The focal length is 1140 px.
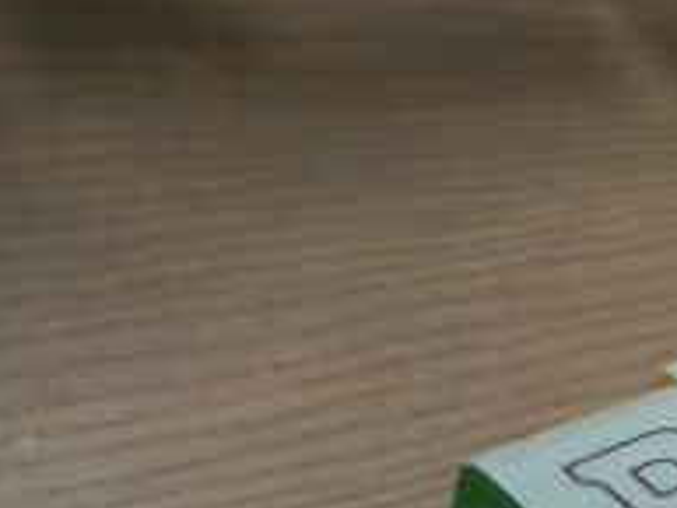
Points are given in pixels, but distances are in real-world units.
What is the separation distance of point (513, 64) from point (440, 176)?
0.112 ft

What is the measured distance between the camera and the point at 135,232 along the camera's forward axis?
0.693ft

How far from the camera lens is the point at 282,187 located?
0.741ft

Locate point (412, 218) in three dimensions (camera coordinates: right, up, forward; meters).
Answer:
(0.016, 0.007, 0.241)

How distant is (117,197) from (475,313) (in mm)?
81

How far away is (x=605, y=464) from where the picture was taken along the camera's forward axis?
0.100 metres

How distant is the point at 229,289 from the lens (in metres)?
0.219

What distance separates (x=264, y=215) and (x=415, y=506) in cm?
6.8

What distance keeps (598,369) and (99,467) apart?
0.387ft

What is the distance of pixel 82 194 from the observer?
8.15 inches

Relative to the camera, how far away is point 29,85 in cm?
20.4

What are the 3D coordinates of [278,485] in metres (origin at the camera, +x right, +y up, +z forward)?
(-0.010, -0.044, 0.222)

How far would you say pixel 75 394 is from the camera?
0.204 meters

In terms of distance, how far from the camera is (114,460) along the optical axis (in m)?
0.207

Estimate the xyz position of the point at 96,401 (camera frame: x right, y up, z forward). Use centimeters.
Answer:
(-4.0, -2.5, 20.6)

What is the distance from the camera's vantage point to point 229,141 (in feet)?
0.725

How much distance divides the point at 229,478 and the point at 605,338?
3.90 inches

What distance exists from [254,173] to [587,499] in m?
0.137

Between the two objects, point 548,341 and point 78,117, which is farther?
point 548,341

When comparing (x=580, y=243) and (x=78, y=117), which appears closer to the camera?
(x=78, y=117)
